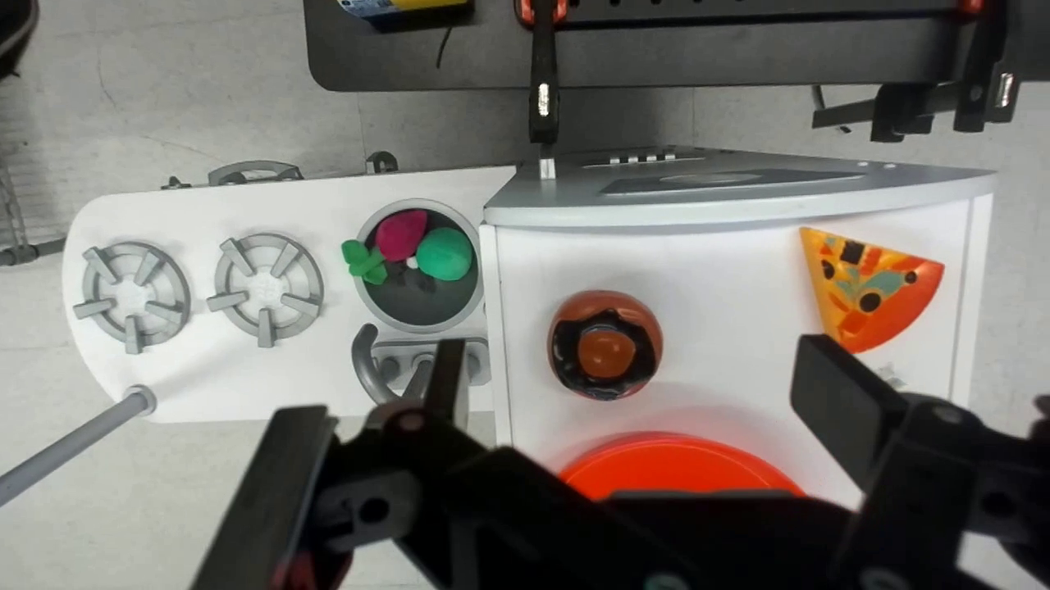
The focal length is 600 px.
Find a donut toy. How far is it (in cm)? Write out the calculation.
Position in the image: (605, 345)
Edge pixels: (548, 346), (662, 346)
Size in the image = 662 - 548 = 114 px
True size ≈ 5.8 cm
Distance = focal length · true size / size in the image = 600 · 5.8 / 114 = 30.5 cm
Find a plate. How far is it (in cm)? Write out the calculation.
Position in the image: (681, 472)
Edge pixels: (563, 467), (767, 462)
Size in the image = √((767 - 563)² + (467 - 462)²) = 204 px
True size ≈ 11.2 cm
Distance = focal length · true size / size in the image = 600 · 11.2 / 204 = 32.9 cm
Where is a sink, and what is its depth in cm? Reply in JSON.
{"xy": [423, 307], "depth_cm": 75.8}
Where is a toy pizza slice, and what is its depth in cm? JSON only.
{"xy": [873, 287], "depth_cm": 29.9}
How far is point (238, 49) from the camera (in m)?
1.11
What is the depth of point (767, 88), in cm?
106.8
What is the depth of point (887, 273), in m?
0.30
